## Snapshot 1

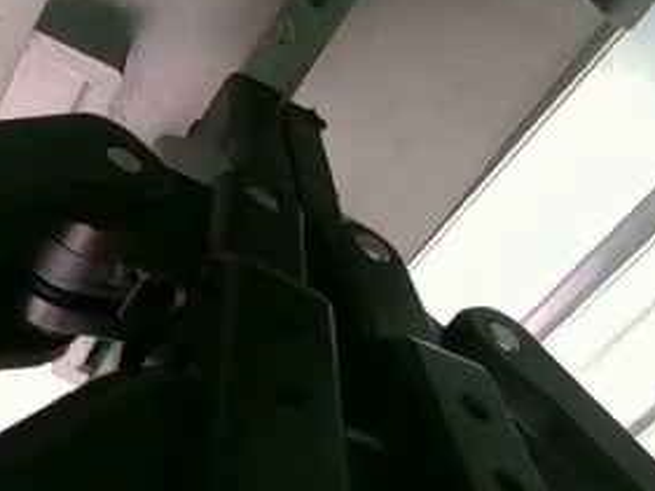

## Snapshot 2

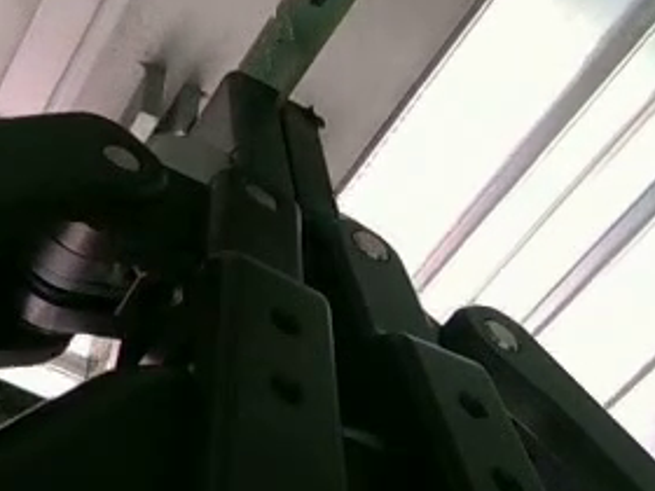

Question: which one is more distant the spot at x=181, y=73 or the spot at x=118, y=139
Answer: The spot at x=181, y=73.

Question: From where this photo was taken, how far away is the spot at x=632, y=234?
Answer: 27.6 centimeters.

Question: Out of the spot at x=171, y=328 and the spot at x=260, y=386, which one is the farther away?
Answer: The spot at x=171, y=328.

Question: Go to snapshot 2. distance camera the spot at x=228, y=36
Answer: 22.3 centimeters.

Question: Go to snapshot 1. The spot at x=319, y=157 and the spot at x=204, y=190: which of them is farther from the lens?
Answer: The spot at x=319, y=157.

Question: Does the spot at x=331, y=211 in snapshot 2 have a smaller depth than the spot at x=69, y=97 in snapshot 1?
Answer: Yes.

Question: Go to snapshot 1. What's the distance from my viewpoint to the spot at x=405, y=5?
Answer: 16.9 centimeters.

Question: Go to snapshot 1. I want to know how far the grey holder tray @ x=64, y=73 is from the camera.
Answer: 15.7 centimeters.

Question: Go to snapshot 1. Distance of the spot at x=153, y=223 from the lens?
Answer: 11.4 centimeters.

